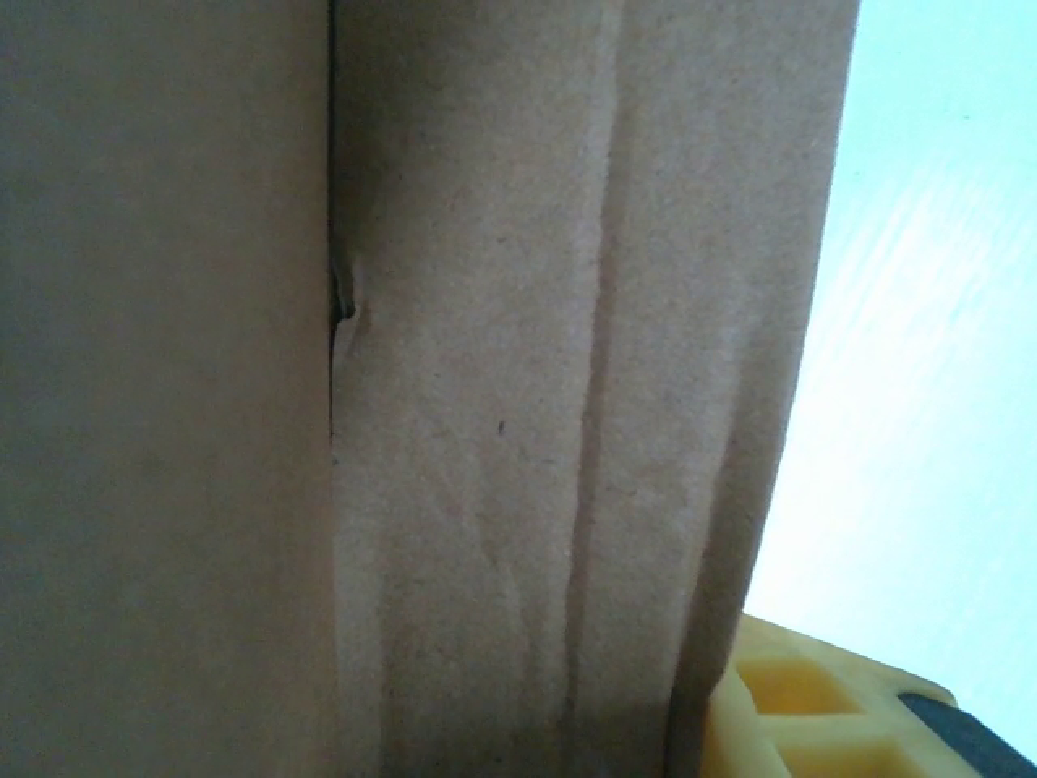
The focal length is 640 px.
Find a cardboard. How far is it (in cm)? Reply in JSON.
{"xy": [580, 185], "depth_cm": 5.7}
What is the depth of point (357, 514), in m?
0.062
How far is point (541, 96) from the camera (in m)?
0.056
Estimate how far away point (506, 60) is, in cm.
5.5
